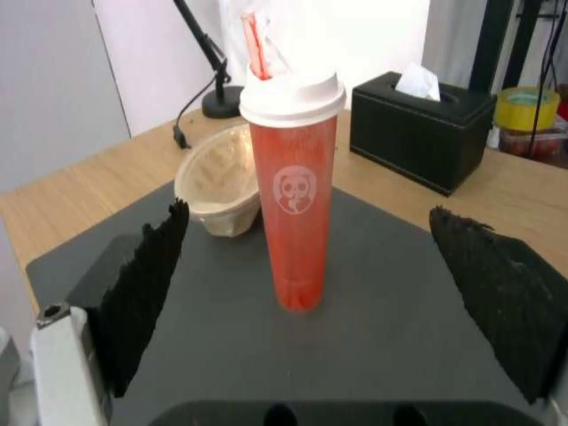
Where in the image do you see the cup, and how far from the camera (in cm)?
[294,206], 24.6 cm

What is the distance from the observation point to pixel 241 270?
0.366m

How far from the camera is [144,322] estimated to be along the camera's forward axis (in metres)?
0.083

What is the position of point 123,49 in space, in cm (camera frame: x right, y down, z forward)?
(-54.4, -41.5, 96.5)

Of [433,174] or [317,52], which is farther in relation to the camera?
[317,52]

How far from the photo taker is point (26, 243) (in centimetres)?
42.9

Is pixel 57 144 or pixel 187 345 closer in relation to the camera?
pixel 187 345

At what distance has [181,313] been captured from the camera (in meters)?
0.327

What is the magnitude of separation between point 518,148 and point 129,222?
0.865 meters

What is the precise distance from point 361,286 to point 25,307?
3.774ft

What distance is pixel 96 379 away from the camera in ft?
0.215

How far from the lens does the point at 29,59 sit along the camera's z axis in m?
0.823

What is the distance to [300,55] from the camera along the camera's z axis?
2.585ft

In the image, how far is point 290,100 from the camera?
0.682 feet

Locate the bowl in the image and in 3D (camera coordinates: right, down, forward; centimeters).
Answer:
(219,178), at (-10.1, -4.1, 45.1)

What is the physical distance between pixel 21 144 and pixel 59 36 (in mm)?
269

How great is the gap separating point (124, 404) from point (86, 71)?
95.7 cm

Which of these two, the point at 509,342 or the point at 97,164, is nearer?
the point at 509,342

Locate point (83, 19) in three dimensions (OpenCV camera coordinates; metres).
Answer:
(-0.624, -0.453, 0.885)
